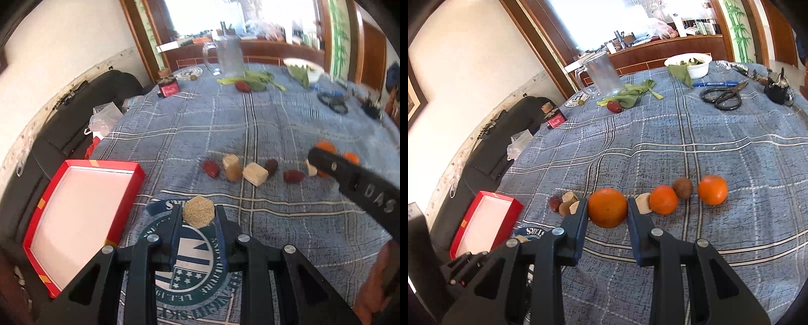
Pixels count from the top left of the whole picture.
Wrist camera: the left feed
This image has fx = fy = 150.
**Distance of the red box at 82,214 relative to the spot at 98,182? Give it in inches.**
2.8 in.

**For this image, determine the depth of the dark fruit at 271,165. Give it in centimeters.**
18.9 cm.

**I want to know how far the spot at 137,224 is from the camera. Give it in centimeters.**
17.8 cm.

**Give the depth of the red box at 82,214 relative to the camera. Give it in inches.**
8.0 in.

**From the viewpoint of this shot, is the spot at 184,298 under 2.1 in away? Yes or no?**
No.

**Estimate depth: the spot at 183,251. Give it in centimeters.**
15.8 cm.

